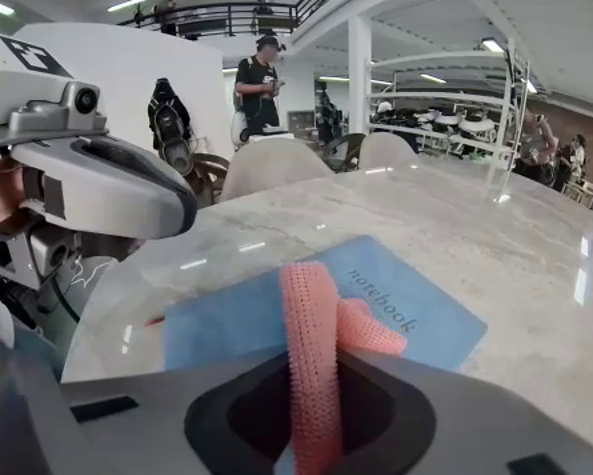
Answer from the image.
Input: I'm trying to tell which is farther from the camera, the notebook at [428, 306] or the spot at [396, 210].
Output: spot at [396, 210]
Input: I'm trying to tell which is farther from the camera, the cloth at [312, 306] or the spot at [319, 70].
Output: spot at [319, 70]
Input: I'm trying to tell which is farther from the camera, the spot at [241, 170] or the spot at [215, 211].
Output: spot at [241, 170]
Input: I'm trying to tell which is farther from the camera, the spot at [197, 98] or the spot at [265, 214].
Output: spot at [197, 98]
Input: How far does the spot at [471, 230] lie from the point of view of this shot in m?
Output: 0.226
